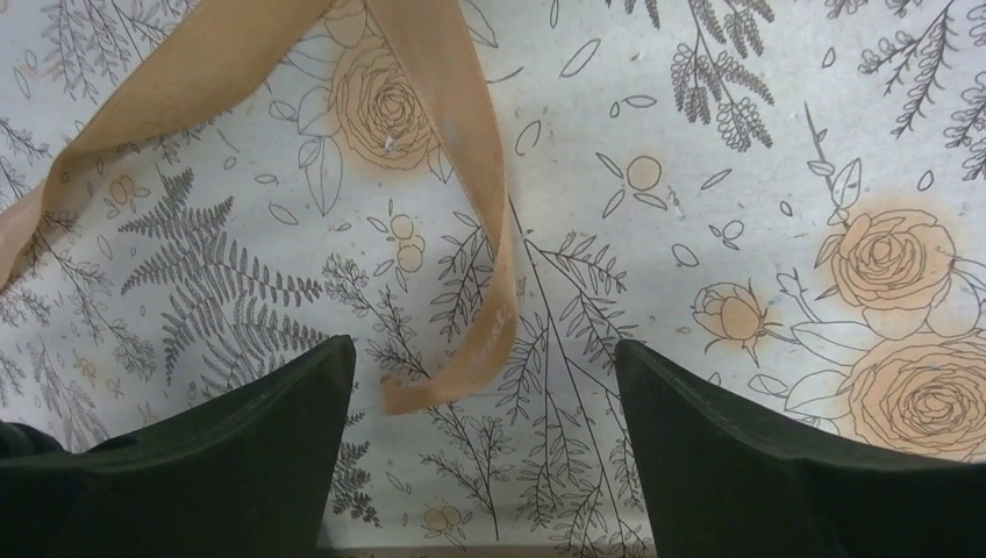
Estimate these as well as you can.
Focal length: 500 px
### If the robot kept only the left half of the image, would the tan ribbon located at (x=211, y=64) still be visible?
yes

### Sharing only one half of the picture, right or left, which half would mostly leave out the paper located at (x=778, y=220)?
left

